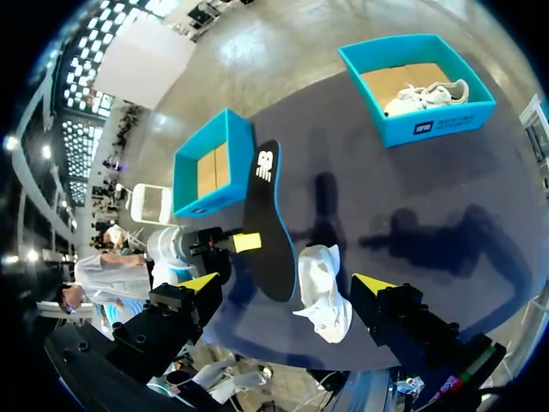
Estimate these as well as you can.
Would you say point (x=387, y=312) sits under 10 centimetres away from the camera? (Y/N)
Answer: Y.
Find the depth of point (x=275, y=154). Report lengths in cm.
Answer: 26.6
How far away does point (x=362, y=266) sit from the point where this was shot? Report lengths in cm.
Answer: 42.4
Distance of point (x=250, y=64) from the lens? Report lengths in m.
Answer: 1.930
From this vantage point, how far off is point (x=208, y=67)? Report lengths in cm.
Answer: 261.5
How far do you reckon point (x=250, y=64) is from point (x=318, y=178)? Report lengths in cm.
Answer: 253.4
